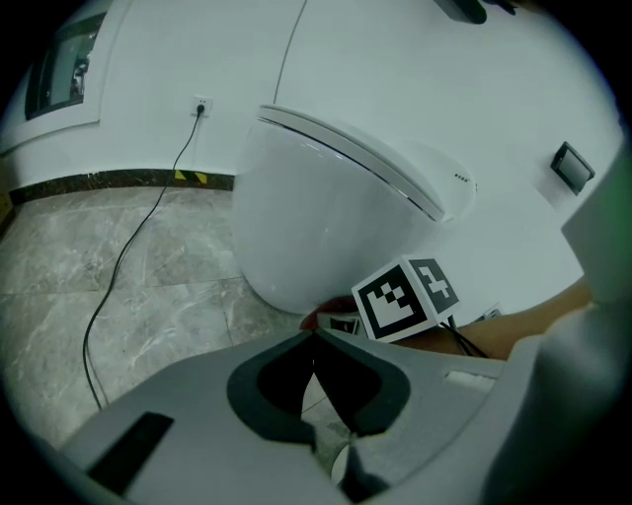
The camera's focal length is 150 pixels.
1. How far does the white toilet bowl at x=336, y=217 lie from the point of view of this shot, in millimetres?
164 millimetres.
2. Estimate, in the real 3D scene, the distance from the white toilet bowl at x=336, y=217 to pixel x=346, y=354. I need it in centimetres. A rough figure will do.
13 centimetres.
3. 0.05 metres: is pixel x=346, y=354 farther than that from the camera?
Yes.
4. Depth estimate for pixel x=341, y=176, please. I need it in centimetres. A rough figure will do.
14 centimetres.
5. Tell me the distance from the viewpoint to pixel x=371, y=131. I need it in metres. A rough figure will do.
0.79 metres.
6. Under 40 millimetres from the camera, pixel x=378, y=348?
No.
